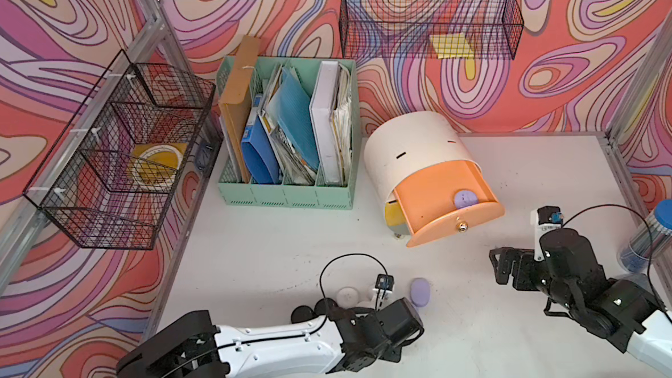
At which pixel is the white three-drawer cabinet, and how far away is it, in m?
(397, 148), 0.921 m
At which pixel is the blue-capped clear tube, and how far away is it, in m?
(670, 219), 0.805 m
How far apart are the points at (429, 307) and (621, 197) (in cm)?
59.9
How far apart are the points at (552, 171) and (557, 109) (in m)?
0.192
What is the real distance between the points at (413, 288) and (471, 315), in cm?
13.8
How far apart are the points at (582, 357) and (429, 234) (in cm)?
40.9
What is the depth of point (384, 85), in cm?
114.0
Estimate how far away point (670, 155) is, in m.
1.018
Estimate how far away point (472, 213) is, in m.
0.772
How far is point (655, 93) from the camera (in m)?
1.075
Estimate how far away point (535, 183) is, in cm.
111.6
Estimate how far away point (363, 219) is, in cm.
104.9
